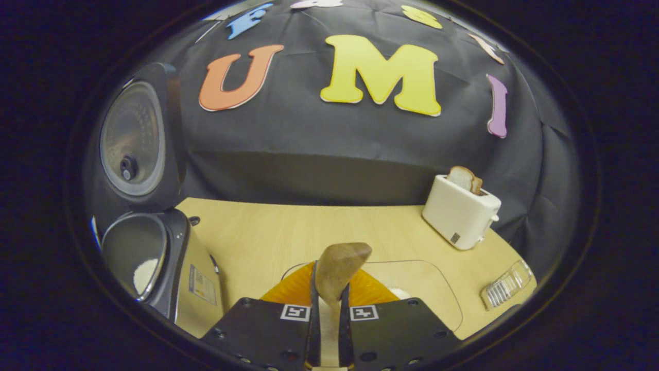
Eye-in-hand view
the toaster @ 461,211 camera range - 13.2 inches
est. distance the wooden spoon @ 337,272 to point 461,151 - 23.3 inches
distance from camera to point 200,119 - 16.9 inches
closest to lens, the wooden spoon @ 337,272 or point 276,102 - the wooden spoon @ 337,272
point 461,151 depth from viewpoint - 15.8 inches
